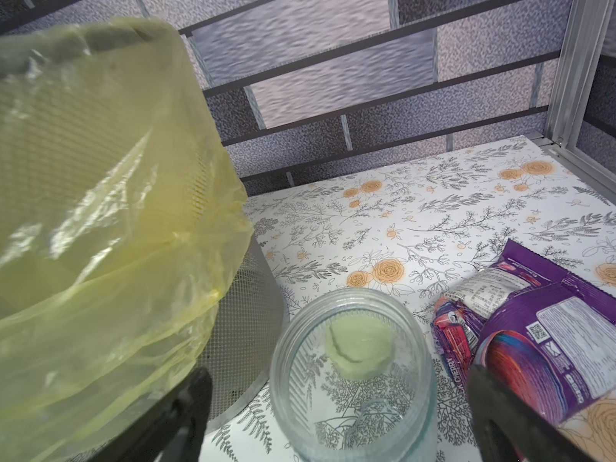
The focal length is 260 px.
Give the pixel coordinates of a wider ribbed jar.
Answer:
[352,384]

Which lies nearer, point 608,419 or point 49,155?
point 49,155

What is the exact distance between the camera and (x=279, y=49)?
1.597 ft

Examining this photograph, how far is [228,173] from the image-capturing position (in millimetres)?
213

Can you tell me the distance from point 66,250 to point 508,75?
2.095 feet

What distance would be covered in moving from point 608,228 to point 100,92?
45.6 centimetres

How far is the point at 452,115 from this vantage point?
500 millimetres

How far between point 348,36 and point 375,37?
0.162 feet

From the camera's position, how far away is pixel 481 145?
47.3 centimetres

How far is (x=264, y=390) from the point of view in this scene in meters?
0.27

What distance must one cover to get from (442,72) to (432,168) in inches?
6.58

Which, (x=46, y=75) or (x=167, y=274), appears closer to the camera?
(x=46, y=75)

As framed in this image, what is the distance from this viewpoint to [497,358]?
0.18 metres

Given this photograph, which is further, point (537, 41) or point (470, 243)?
point (537, 41)

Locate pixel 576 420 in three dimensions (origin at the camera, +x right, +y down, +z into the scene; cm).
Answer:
(19.4, 12.8, 16.5)

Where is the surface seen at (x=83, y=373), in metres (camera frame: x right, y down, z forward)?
(-0.096, 0.058, 0.123)

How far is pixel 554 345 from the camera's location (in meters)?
0.17

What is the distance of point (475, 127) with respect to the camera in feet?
1.65
